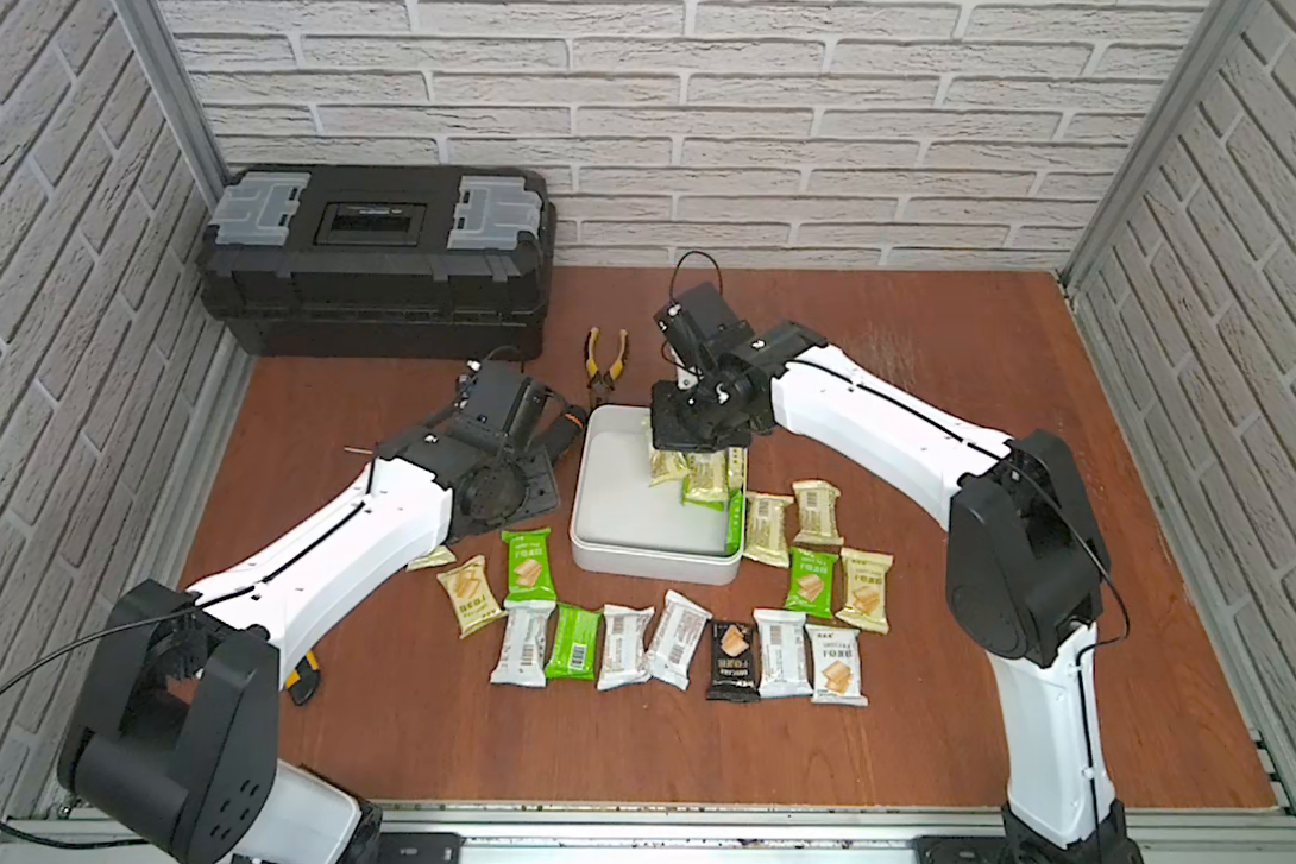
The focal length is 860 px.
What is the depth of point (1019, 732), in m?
0.624
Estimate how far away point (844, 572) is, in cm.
93.9
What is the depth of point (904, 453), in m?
0.586
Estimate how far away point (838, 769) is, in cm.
82.2
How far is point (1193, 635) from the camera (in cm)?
90.9
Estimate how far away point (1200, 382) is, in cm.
101.0
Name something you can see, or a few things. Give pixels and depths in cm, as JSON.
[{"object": "black cookie packet", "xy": [734, 648], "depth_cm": 87.4}, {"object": "yellow handled small pliers", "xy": [599, 390], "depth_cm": 109.2}, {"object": "black toolbox", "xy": [416, 263], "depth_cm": 100.7}]
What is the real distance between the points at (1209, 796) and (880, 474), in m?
0.520
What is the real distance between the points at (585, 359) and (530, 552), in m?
0.275
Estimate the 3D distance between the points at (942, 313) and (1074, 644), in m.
0.681
